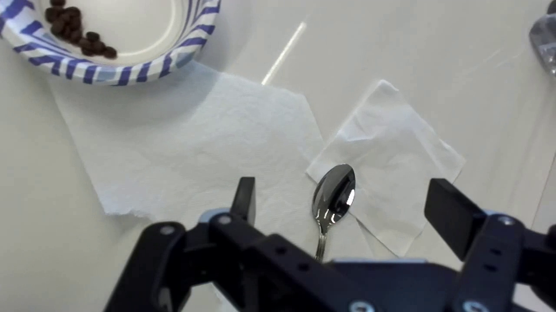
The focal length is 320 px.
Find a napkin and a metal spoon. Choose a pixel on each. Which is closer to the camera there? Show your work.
Napkin: at (387, 142), depth ≈ 29.9 cm
Metal spoon: at (335, 191), depth ≈ 26.9 cm
Comparison: 26.9 < 29.9
Closer: metal spoon
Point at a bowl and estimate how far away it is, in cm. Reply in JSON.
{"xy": [157, 30], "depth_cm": 25.3}
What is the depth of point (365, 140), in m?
0.293
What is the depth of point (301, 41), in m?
0.290
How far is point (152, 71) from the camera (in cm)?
21.7
